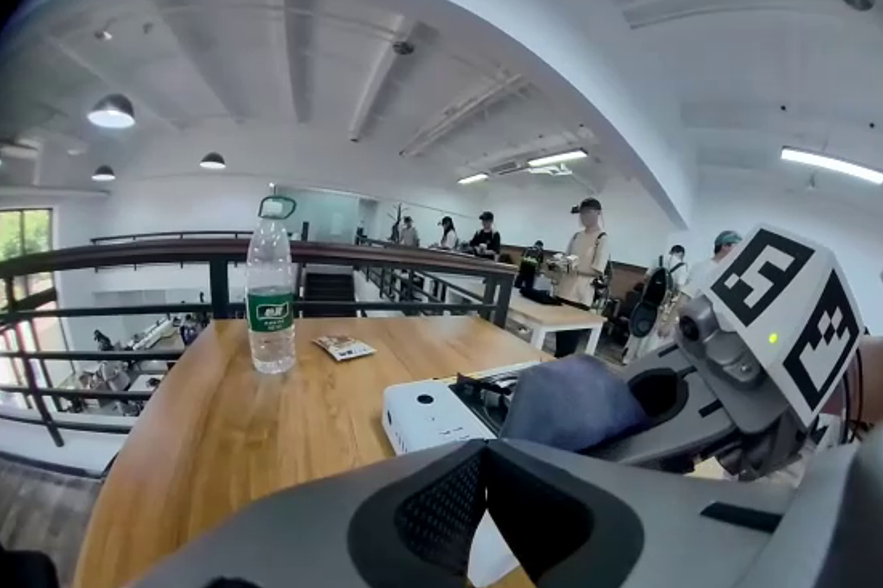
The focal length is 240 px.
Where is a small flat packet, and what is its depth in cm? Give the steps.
Location: (343, 346)
Endpoints: (322, 349), (374, 349)
Size in pixels = 374 - 322 = 52 px
Actual size ≈ 12.1 cm
Distance from the camera = focal length × actual size / size in pixels = 240 × 12.1 / 52 = 55.8 cm
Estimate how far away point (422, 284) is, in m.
2.649
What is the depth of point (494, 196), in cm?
581.0
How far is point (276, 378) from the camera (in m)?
0.386
